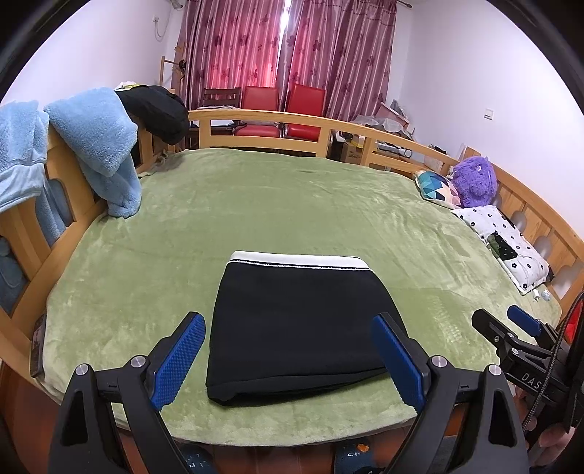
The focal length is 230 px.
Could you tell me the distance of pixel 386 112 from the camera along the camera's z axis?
197.6cm

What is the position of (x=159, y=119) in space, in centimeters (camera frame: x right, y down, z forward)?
(-52.1, -54.0, 67.8)

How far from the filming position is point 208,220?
0.641 meters

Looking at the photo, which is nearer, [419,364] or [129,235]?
[419,364]

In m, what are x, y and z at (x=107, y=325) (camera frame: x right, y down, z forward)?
(-0.360, 0.144, 0.320)

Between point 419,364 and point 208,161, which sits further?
point 208,161

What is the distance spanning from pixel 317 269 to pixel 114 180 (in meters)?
0.684

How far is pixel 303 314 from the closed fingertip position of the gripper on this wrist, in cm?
25.5

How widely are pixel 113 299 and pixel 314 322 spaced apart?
0.422 meters

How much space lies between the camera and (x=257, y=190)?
0.832m

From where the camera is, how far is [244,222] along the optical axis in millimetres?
657

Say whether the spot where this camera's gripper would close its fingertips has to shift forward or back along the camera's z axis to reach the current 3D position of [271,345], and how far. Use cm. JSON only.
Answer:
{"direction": "forward", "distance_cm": 19.1}

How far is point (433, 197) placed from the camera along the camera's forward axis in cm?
107.1

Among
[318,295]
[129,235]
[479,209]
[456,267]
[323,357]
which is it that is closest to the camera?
[323,357]

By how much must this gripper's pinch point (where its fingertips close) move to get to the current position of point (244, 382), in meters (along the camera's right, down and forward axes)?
(-0.061, 0.142, 0.138)

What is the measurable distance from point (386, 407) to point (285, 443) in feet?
0.600

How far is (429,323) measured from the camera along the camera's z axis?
44.2cm

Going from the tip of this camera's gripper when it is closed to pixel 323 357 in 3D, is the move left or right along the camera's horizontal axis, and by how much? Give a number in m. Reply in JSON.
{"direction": "right", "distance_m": 0.053}

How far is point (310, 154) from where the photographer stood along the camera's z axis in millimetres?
1226

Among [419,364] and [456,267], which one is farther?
[456,267]

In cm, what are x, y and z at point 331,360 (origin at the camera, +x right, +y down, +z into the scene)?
(6.3, 15.9, 30.5)

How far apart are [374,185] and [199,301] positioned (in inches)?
39.60

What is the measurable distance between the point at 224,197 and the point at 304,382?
66.6 centimetres

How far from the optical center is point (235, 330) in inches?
13.30

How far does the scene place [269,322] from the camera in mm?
355

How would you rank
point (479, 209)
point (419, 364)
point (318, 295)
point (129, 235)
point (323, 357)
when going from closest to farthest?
point (419, 364) < point (323, 357) < point (318, 295) < point (129, 235) < point (479, 209)

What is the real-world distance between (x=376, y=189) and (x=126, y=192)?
1091mm
